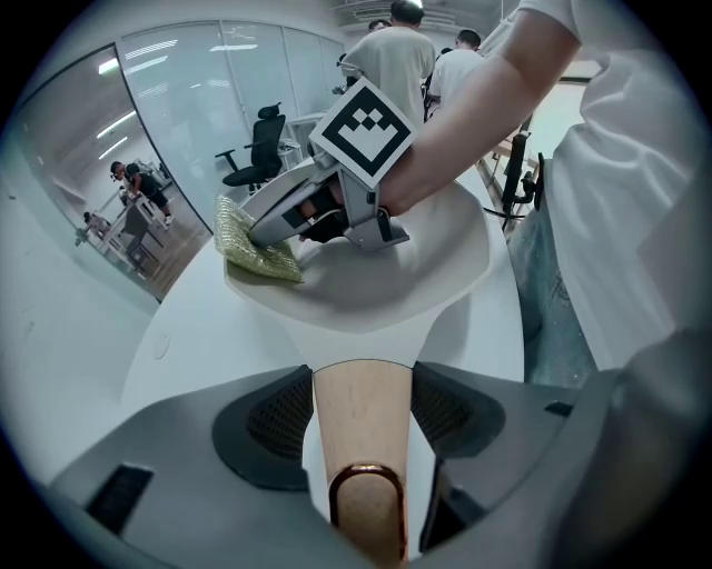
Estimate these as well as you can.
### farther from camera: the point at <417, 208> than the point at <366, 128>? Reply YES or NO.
YES.

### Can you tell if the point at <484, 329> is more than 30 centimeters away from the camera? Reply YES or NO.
NO.

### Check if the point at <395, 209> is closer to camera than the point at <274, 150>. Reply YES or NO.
YES.

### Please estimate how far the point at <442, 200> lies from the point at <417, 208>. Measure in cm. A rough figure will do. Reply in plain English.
Around 5 centimeters.

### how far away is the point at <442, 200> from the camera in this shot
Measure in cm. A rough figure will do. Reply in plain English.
22 centimeters or so.

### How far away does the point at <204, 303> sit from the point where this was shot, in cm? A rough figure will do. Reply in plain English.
Somewhere near 23 centimeters.

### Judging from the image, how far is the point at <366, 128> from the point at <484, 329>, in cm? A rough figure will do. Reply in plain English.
About 25 centimeters, straight-line.

